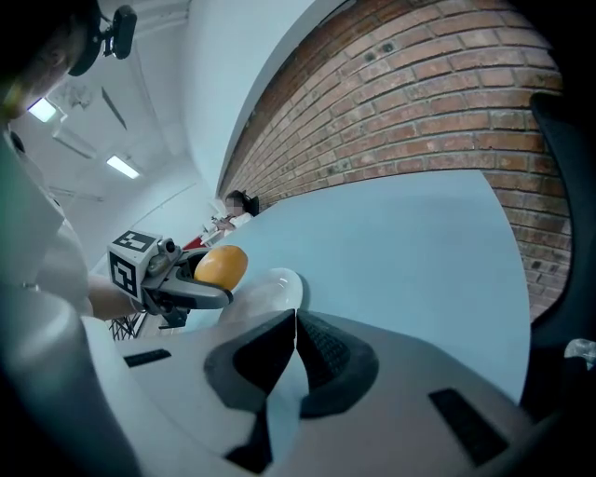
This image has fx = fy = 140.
**Find the plate. Give the pixel, then the depth in inches.**
(x=264, y=296), 8.5 inches

**i need the depth for point (x=349, y=116)
Answer in a sentence.**
The depth is 17.1 inches.

**Distance, point (x=175, y=312) to point (x=266, y=133)? Tell me briefly.**
~42.6 inches

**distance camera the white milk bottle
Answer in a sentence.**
I can't answer that: there isn't a white milk bottle in the photo.

**Where in the image can you see an orange?**
(x=223, y=266)

